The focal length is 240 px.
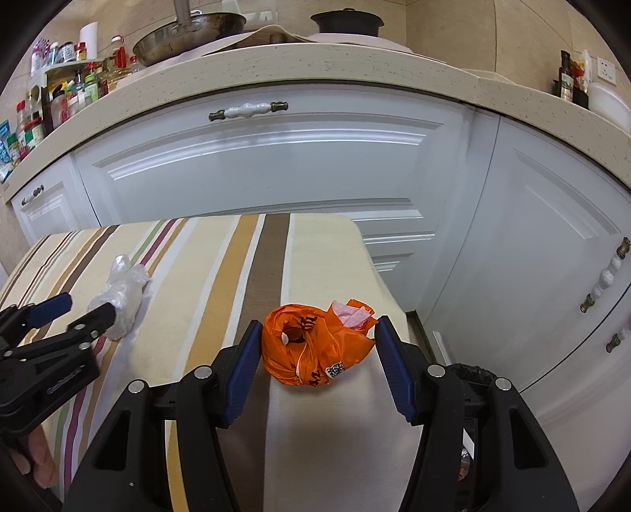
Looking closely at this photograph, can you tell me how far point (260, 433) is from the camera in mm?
108

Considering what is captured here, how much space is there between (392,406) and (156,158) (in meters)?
0.460

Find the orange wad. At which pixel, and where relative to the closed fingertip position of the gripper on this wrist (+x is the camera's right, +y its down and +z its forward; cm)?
[312,342], offset (-0.4, -0.1, -2.5)

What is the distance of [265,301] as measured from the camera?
181 millimetres

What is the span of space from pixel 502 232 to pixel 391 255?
0.267 meters

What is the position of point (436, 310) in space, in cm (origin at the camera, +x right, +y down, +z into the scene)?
(32.9, 12.8, 61.3)

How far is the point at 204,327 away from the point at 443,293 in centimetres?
58.4

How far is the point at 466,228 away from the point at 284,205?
0.387m

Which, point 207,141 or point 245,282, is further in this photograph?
point 207,141

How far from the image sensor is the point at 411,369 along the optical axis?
0.075 m

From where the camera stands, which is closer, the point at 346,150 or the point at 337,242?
the point at 337,242

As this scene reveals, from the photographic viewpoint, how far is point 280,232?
25.1 centimetres

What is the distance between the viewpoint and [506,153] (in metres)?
0.294

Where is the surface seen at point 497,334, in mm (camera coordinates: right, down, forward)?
(352, 139, 365)

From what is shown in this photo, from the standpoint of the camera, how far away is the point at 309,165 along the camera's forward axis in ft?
1.248

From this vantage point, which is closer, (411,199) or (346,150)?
(346,150)

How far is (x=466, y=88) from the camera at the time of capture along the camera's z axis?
0.278 metres

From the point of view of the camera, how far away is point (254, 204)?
41.3cm
